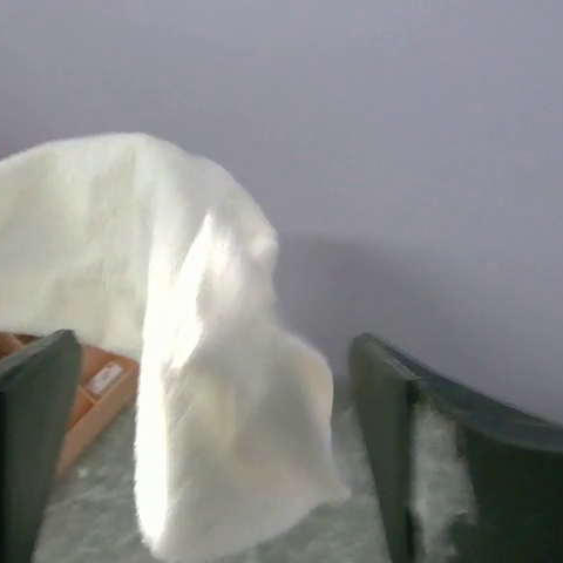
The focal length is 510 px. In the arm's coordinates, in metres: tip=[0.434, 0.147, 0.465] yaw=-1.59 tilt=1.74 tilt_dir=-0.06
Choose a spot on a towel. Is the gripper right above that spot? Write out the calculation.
Towel: pixel (101, 237)
Where the gripper would land: (244, 418)
Offset right in the image ≈ -0.122 m
Offset up in the image ≈ 0.218 m
Image right, in the arm's axes = (cos(yaw), sin(yaw)) = (cos(-1.59), sin(-1.59)) = (-0.019, -1.000)
Image up, in the arm's axes = (-sin(yaw), cos(yaw)) = (1.000, -0.019)
Move = offset right × image right + offset up × image up = -0.122 × (-0.019, -1.000) + 0.218 × (1.000, -0.019) = (0.220, 0.118) m
Target = tip + move = (0.434, 0.147) + (0.220, 0.118) = (0.654, 0.265) m
Length of the move = √(0.220² + 0.118²) = 0.250 m
Lined up (within 0.02 m)? 0.250 ≥ 0.02, so no
